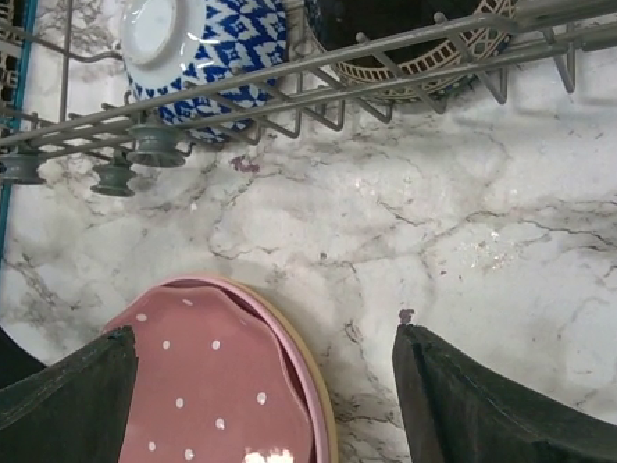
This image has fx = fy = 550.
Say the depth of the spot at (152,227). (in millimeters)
Roughly 401mm.
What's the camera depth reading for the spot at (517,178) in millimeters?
Roughly 265mm.
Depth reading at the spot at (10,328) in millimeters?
That's 496mm.
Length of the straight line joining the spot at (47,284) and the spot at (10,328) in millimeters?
73mm
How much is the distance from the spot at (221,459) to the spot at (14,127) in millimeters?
Approximately 384mm.
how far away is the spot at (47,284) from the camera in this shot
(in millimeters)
The camera is 469mm from the spot at (47,284).
